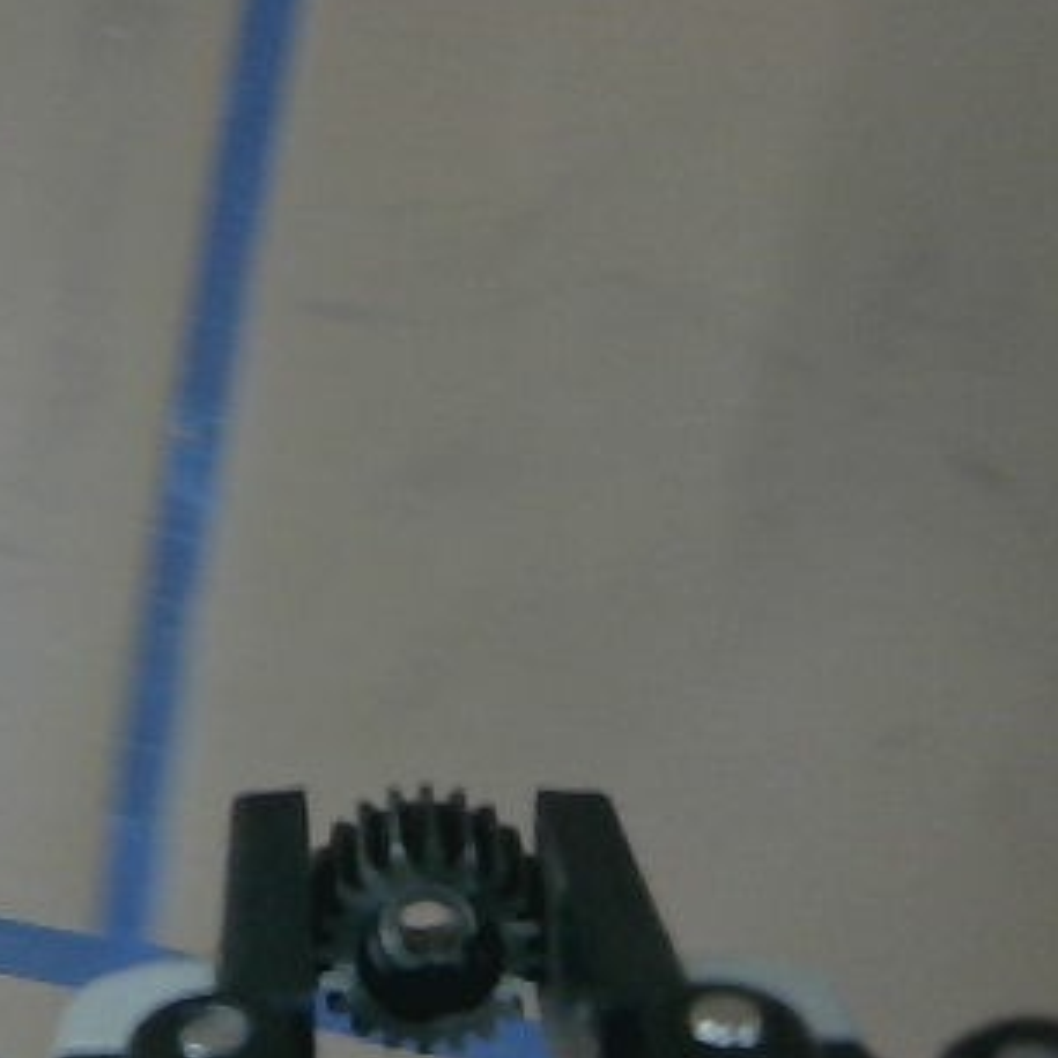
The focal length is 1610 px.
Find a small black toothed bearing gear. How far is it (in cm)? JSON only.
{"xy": [421, 886], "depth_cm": 13.8}
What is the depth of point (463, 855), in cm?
14.2
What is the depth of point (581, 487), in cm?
26.8
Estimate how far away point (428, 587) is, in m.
0.270
